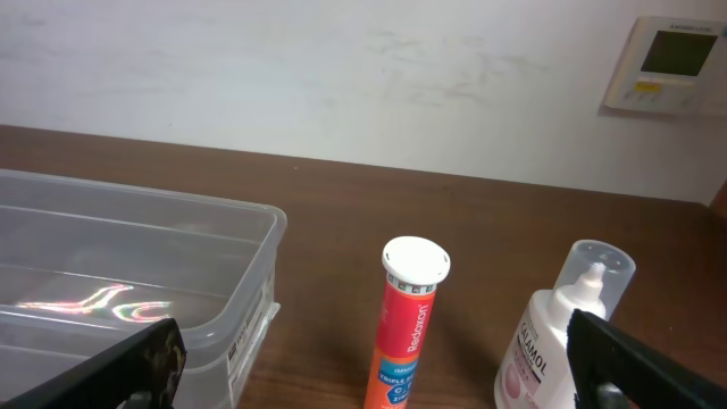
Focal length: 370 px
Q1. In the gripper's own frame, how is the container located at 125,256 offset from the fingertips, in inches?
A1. Left: 8.2 in, down: 4.1 in and forward: 7.8 in.

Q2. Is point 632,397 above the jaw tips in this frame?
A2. Nope.

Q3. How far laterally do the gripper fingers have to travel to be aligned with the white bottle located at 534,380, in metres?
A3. Right: 0.104 m.

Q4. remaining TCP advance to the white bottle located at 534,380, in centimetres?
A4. 8.4 cm.

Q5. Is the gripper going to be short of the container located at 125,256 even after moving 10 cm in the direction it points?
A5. Yep.

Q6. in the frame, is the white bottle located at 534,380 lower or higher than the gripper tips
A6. Lower.

